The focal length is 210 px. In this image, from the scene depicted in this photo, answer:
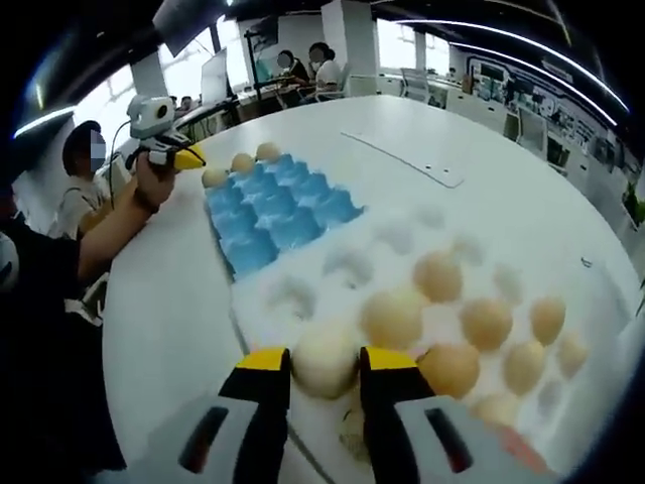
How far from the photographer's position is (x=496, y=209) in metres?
0.235

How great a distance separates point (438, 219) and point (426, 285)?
0.086m

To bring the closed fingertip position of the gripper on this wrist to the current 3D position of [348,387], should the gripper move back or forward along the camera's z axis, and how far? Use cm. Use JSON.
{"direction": "back", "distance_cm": 2.8}

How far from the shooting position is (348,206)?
224 millimetres

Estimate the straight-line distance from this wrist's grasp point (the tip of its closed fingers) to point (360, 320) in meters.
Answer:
0.016

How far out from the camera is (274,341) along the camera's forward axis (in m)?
0.128

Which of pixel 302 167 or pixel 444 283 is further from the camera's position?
pixel 302 167

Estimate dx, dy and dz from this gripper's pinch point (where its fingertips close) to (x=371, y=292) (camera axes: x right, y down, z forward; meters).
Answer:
(0.021, -0.025, 0.018)

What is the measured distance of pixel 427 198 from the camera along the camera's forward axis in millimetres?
257

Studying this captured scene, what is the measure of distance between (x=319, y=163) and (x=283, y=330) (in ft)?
0.951

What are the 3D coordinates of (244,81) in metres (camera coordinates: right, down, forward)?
(-1.589, -3.307, 2.950)

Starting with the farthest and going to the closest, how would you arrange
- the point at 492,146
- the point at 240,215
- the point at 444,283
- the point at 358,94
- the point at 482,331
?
the point at 358,94 → the point at 492,146 → the point at 240,215 → the point at 444,283 → the point at 482,331

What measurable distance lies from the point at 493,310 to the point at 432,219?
0.109m

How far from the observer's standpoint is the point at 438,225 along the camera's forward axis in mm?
183

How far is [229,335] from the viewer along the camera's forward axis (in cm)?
16.0

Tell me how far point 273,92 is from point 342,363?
7.621ft

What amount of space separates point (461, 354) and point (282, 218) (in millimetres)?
196

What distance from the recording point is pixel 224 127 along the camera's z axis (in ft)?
6.256

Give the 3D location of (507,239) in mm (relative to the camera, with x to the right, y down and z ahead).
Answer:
(232, -14, 197)

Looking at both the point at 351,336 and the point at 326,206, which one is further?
the point at 326,206

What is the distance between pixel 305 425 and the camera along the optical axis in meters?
0.093

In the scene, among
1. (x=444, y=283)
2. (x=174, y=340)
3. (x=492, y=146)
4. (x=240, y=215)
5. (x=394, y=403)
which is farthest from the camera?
(x=492, y=146)

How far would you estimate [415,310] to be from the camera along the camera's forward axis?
124 millimetres

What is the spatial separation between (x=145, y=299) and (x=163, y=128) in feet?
0.897

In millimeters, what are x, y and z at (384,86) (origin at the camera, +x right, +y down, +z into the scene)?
(887, -2473, 2413)

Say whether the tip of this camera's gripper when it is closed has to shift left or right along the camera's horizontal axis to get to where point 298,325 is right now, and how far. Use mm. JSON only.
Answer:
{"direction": "left", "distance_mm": 29}

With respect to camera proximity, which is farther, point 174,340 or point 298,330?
point 174,340
